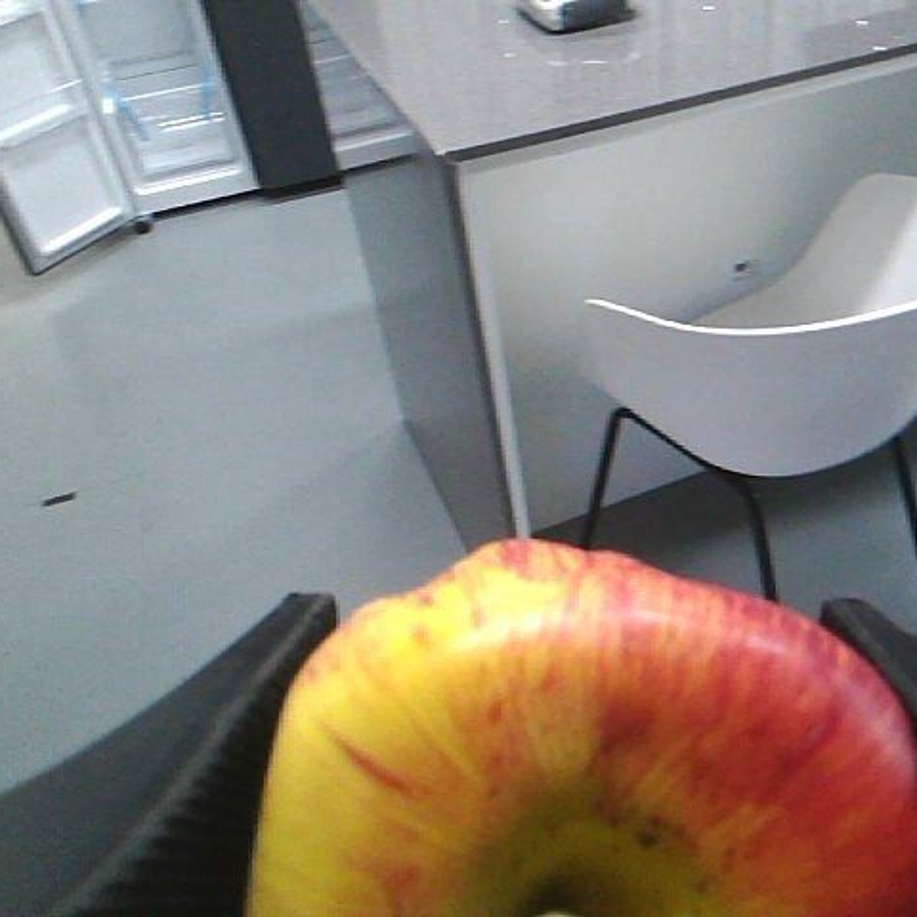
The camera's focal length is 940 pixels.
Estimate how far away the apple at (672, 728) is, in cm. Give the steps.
Physical span ≈ 6.2 cm
Edge pixels: (279, 728), (910, 728)
Span in pixels = 910 - 279 = 631 px
Depth = focal length * physical span / span in pixels = 940 * 6.2 / 631 = 9.2 cm
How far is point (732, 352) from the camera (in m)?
1.04
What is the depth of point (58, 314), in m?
2.56
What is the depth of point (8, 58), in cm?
240.3
